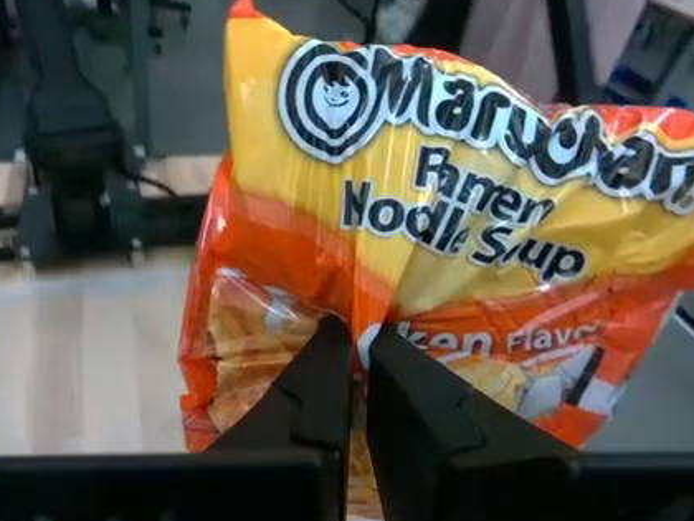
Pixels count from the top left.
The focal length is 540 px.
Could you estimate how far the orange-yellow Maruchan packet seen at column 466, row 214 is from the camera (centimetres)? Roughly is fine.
Roughly 11 cm.
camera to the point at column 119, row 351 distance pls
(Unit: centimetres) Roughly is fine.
The point at column 119, row 351 sits about 46 cm away.
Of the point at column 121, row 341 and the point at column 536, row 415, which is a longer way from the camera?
I'd go with the point at column 121, row 341.
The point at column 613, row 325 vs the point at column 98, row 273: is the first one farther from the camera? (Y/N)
N
